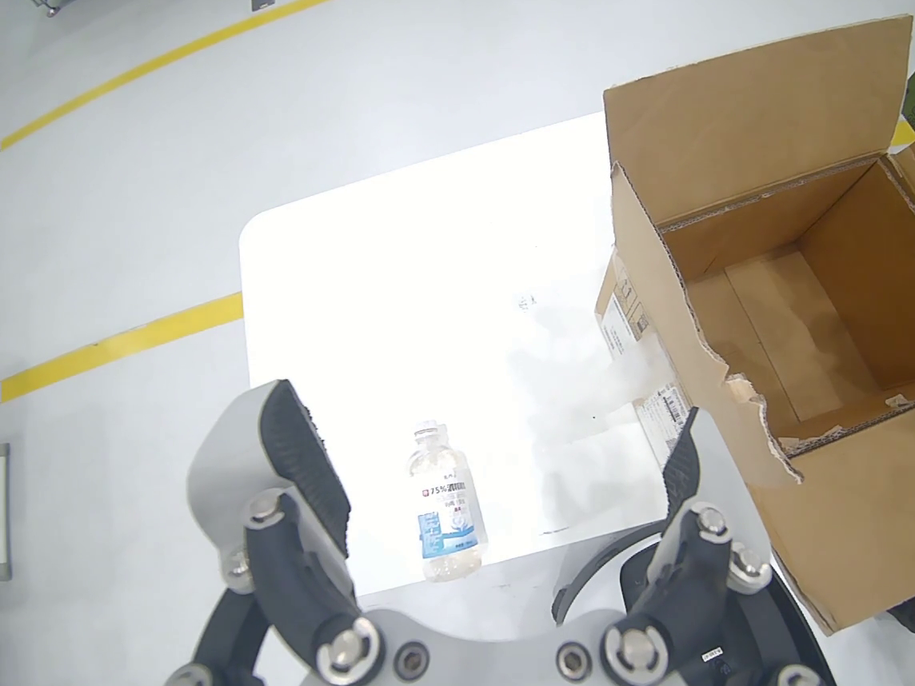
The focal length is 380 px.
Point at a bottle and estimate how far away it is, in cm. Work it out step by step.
Pixel: (446, 508)
Endpoints: (430, 420), (459, 578)
Apparent span = sqrt((459 - 430)^2 + (578 - 420)^2) = 161 px
Actual span ≈ 17.9 cm
Distance from the camera = focal length * actual span / apparent span = 380 * 17.9 / 161 = 42.2 cm
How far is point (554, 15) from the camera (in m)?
0.631
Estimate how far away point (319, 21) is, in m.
0.680
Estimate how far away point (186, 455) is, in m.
0.511
